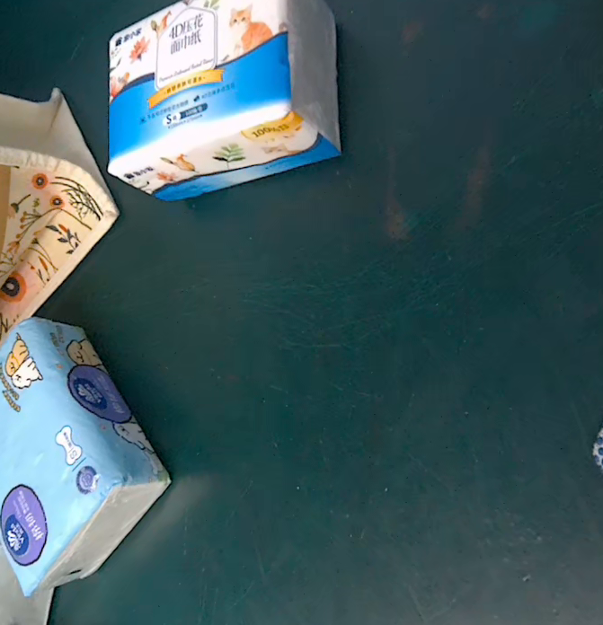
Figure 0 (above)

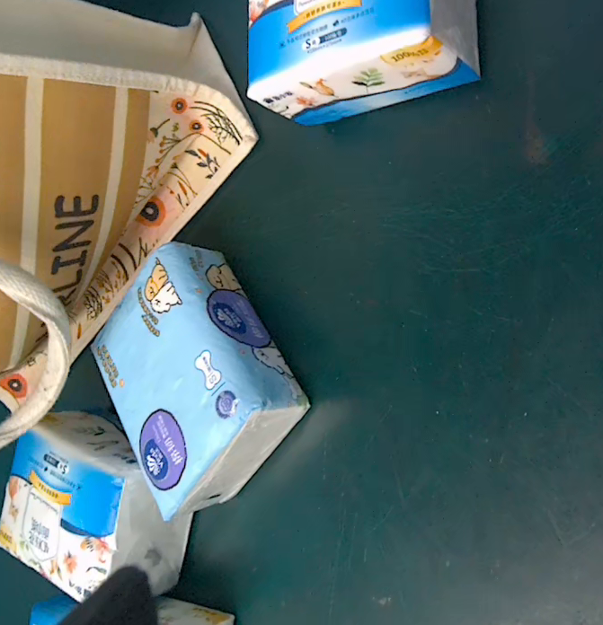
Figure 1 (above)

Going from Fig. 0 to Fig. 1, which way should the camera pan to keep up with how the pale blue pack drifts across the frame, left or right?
Right
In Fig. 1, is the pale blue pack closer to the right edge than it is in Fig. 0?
Yes
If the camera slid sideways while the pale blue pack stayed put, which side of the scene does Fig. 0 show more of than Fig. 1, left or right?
Right
